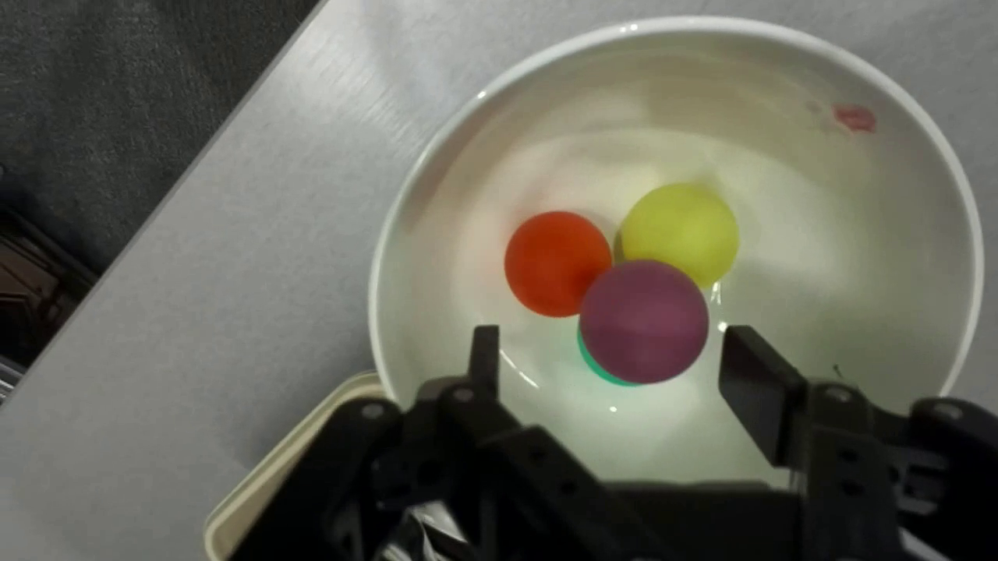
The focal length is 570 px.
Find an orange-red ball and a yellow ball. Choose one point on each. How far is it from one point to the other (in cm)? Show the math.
Orange-red ball: at (556, 263), depth ~ 20.8 cm
Yellow ball: at (681, 234), depth ~ 20.1 cm
Gap in the image plane ~ 4.4 cm
Depth gap = 20.8 - 20.1 = 0.7 cm
Total distance = sqrt(gap in the image plane**2 + depth gap**2) = sqrt(4.4**2 + 0.7**2) = 4.5 cm
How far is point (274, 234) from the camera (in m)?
0.258
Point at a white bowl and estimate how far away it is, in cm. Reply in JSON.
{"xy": [843, 242], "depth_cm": 19.6}
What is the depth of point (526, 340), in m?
0.242
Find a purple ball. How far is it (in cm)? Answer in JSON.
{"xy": [644, 322], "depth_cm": 18.7}
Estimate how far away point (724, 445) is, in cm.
22.1
